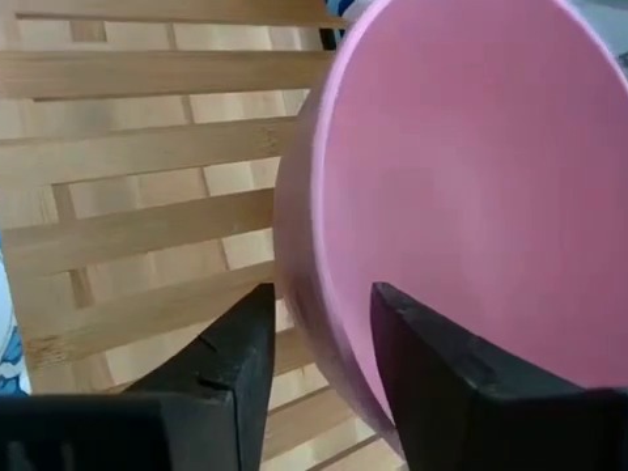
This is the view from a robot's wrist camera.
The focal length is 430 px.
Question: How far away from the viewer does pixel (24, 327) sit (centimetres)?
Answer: Around 11.9 centimetres.

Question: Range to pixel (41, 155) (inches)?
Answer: Around 4.9 inches.

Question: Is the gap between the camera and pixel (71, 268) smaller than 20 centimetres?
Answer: Yes.

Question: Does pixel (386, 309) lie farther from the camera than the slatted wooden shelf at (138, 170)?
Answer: No.

